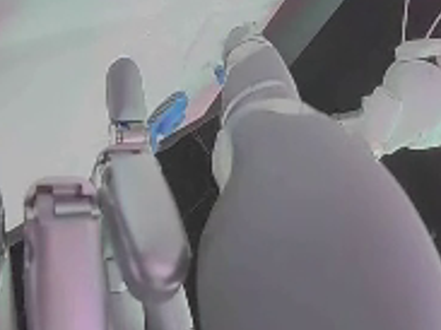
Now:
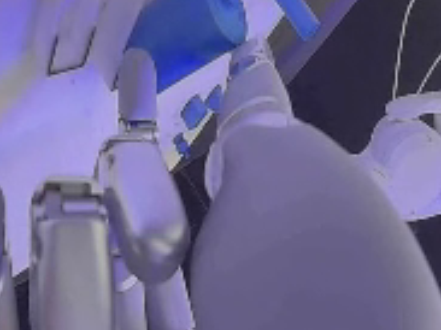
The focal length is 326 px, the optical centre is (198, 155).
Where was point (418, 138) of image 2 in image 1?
[422, 74]
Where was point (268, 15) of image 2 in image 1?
out of view
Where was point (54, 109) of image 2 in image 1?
[153, 1]
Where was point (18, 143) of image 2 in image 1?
[123, 25]
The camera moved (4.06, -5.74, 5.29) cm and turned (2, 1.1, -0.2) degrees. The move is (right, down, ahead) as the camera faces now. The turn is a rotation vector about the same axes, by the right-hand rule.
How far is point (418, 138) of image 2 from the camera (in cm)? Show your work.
In image 1: (422, 74)
Lens distortion: too large to triangulate
Depth ≈ 27.6 cm
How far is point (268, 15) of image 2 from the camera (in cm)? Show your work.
In image 1: out of view, so can't triangulate
Depth ≈ 28.4 cm
